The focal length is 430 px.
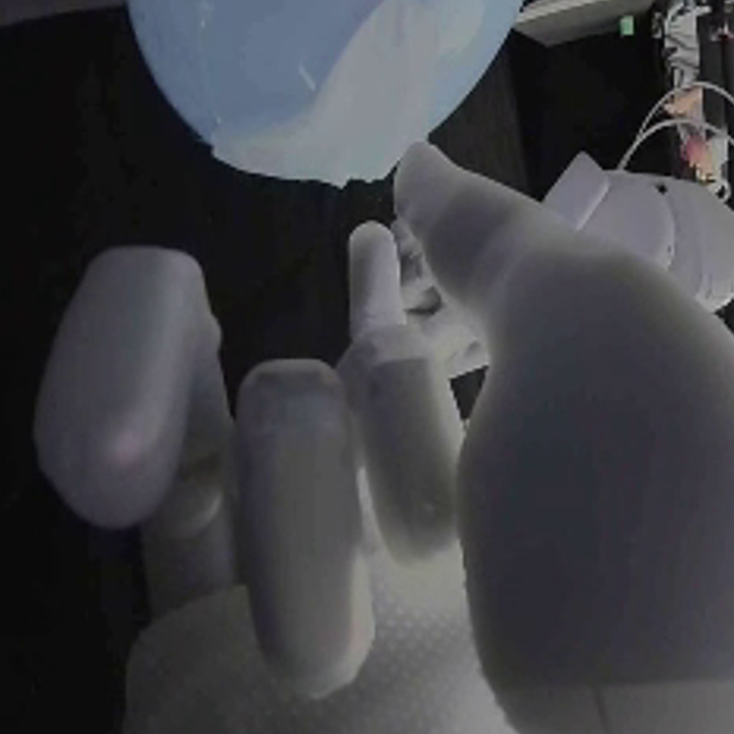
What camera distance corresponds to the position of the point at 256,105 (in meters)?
0.144

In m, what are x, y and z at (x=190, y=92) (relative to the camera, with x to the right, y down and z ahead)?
(-0.072, -0.082, 0.148)

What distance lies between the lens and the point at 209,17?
0.120 metres

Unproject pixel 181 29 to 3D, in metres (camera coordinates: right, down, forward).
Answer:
(-0.070, -0.091, 0.127)

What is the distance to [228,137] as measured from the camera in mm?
160

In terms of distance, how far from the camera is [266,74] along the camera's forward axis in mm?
133

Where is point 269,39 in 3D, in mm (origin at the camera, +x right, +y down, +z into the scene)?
(-36, -84, 123)

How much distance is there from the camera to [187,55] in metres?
0.134

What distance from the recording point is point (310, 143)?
160 mm

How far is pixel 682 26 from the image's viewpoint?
1.137 meters

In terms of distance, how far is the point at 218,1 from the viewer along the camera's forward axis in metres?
0.116

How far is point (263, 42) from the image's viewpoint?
124 millimetres
